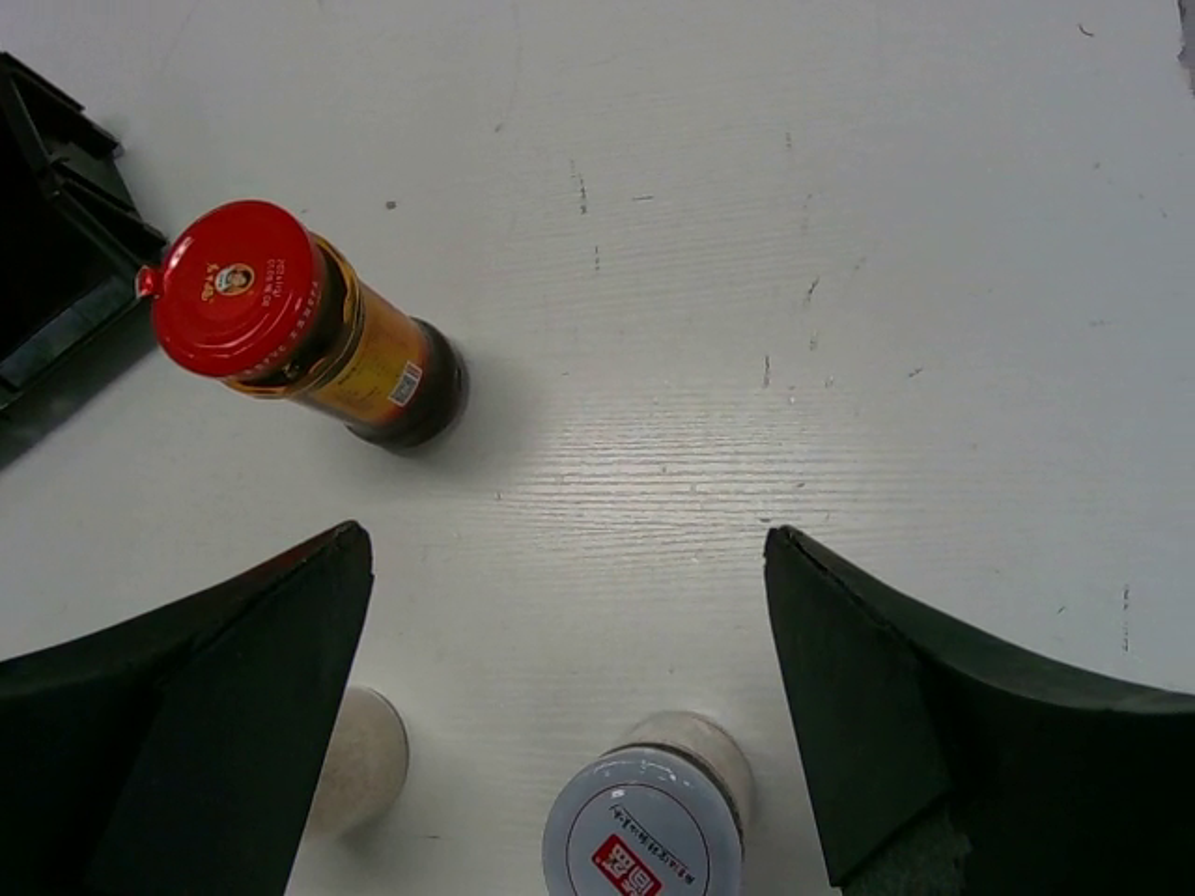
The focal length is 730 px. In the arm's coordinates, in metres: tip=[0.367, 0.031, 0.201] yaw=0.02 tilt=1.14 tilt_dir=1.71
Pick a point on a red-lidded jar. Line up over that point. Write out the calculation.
Red-lidded jar: pixel (264, 308)
Going straight down, the gripper lands at: (690, 594)
Offset right in the picture ~ -0.124 m
Offset up in the picture ~ 0.088 m
Picture right, in the arm's axes = (cos(yaw), sin(yaw)) = (cos(0.02), sin(0.02)) = (1.000, 0.020)
Picture up, in the arm's axes = (-sin(yaw), cos(yaw)) = (-0.020, 1.000)
Move = offset right * picture right + offset up * picture up = -0.124 * (1.000, 0.020) + 0.088 * (-0.020, 1.000) = (-0.126, 0.086) m
Target = tip + move = (0.367, 0.031) + (-0.126, 0.086) = (0.241, 0.117) m
Length of the move = sqrt((-0.126)**2 + 0.086**2) = 0.153 m
Lined up to begin with (within 0.02 m)? 0.153 >= 0.02, so no
